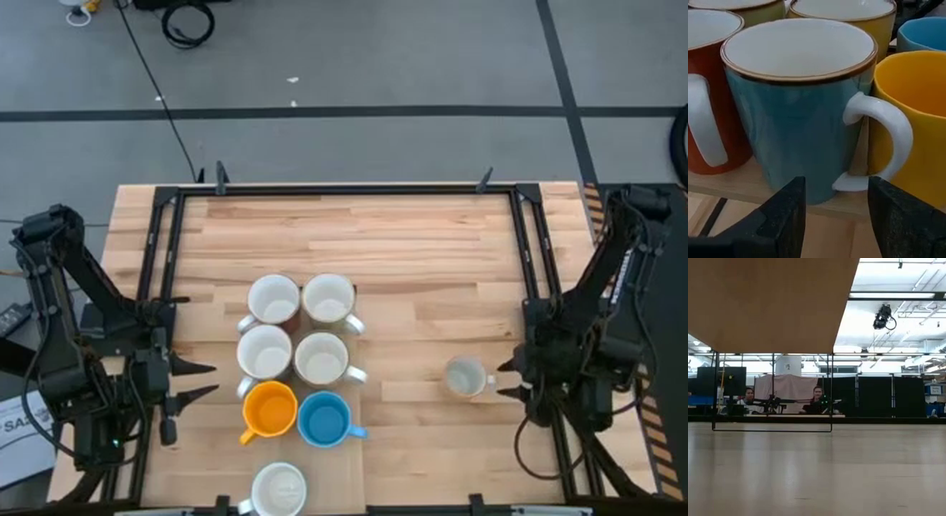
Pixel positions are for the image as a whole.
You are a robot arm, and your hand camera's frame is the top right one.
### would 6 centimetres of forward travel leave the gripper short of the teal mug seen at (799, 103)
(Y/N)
N

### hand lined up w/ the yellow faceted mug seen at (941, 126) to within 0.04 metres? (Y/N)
N

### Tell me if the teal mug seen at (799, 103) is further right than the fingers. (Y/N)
N

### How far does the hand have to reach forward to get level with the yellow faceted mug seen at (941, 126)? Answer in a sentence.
For the fingertips to be even with the yellow faceted mug seen at (941, 126), the arm must advance 3.0 centimetres.

